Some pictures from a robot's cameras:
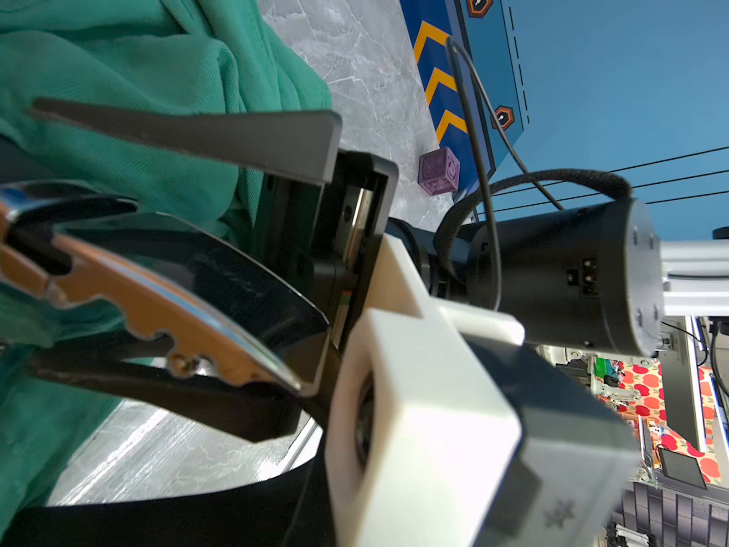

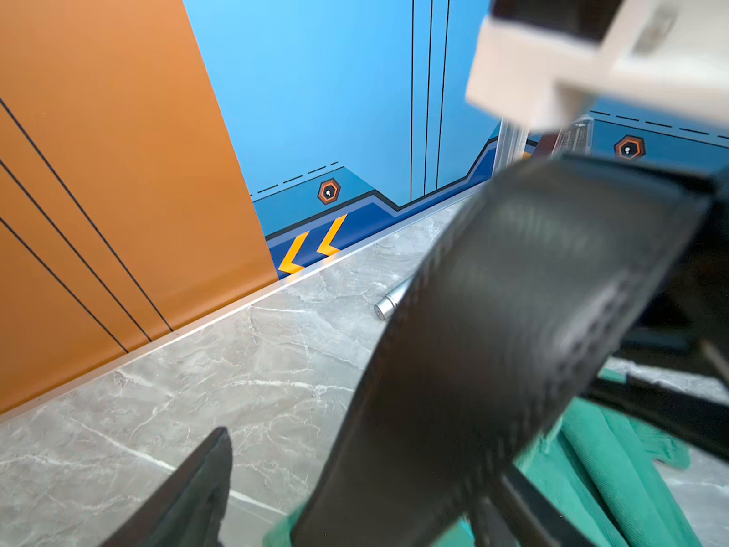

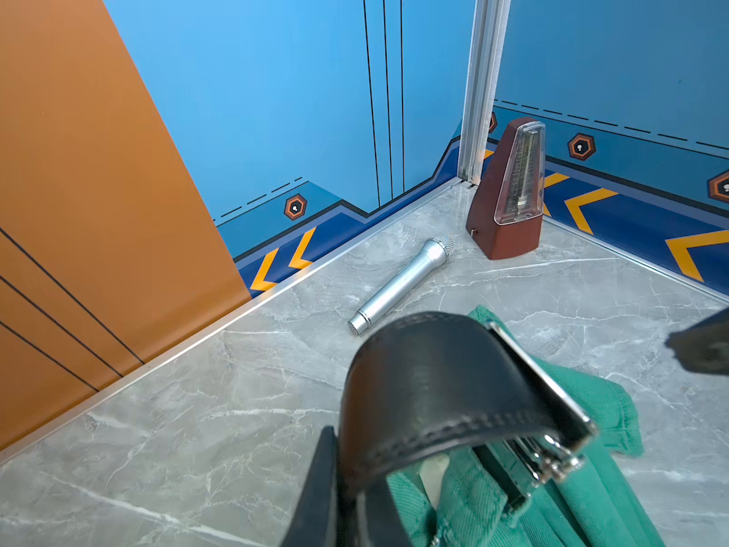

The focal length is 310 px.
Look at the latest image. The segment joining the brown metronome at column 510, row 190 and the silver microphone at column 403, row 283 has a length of 8.6 inches.
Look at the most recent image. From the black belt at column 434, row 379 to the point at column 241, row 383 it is 17.1 inches.
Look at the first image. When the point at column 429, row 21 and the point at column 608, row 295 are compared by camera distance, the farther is the point at column 429, row 21.
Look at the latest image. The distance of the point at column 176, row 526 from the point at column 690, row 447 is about 22.1 inches.
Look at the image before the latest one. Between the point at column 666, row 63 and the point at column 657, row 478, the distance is 13.7 inches.
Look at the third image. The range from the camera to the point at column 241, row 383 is 17.4 inches.
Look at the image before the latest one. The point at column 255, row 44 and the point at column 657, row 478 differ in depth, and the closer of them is the point at column 657, row 478.
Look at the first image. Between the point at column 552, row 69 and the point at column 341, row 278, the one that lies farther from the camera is the point at column 552, row 69.
